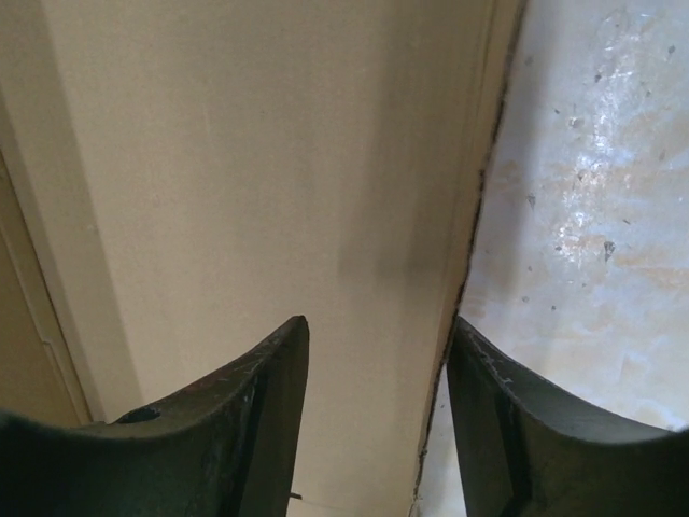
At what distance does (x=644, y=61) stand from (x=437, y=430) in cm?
15.8

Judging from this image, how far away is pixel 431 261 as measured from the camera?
0.161 metres

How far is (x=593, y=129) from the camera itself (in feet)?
0.419

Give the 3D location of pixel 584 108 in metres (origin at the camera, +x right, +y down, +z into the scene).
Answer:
(0.068, -0.043, 0.126)

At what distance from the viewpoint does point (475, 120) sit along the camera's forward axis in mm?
136

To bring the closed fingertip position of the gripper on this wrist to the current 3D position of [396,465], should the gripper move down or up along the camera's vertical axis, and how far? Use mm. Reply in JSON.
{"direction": "down", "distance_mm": 77}

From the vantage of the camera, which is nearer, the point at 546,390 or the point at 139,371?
the point at 546,390

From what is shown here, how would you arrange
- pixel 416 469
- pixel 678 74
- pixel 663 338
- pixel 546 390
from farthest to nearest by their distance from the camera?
1. pixel 416 469
2. pixel 663 338
3. pixel 678 74
4. pixel 546 390

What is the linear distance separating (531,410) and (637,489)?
0.032 metres

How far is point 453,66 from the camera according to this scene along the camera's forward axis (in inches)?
5.13

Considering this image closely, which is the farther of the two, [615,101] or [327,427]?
[327,427]

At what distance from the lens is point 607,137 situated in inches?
5.01

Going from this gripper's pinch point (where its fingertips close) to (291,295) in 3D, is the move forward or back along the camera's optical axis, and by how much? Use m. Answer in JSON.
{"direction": "forward", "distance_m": 0.037}

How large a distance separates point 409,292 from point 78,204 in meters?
0.134

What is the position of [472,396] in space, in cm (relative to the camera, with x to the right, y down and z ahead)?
(2.9, 3.2, 10.4)

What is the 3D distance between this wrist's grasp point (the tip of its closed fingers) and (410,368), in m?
0.047

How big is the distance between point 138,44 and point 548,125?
130 millimetres

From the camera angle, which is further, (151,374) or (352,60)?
(151,374)

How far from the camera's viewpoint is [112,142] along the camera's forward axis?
0.174 m

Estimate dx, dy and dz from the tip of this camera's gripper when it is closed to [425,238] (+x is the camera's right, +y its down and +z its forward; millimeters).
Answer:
(18, -28, 9)

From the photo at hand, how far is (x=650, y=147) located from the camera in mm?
125

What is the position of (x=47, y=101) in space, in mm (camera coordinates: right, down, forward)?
(-103, -55, 173)

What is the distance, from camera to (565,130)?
0.427 feet

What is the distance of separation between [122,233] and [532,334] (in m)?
0.164

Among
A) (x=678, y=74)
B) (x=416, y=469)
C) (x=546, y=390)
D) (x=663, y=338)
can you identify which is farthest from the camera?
(x=416, y=469)

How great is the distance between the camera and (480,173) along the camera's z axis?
14.3cm

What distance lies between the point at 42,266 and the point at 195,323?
72mm
